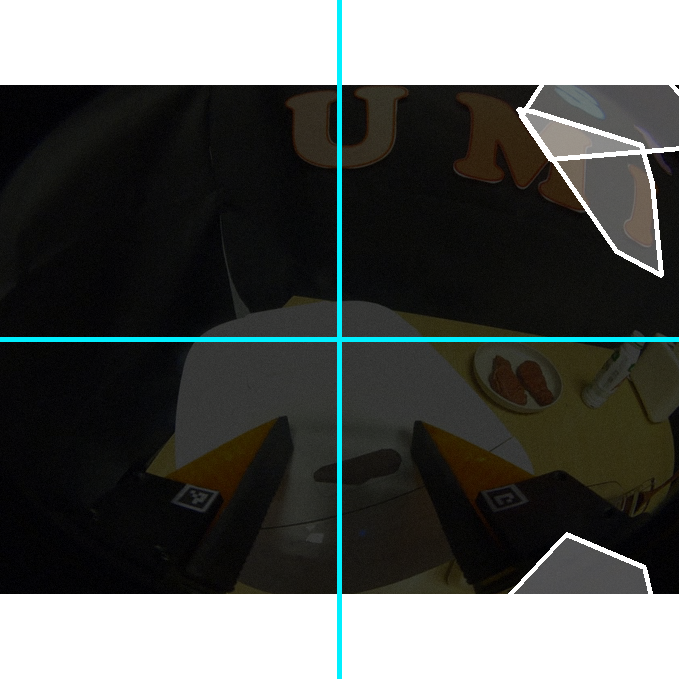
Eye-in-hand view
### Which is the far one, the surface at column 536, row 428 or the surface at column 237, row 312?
The surface at column 237, row 312

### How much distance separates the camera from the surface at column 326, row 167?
Around 0.502 m

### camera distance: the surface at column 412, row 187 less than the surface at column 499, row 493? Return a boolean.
False

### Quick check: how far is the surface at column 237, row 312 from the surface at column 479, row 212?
Around 0.847 m

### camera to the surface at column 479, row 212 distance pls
Around 0.467 m

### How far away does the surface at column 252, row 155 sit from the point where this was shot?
Around 0.515 m

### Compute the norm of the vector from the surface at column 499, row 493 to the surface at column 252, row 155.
Around 0.841 m

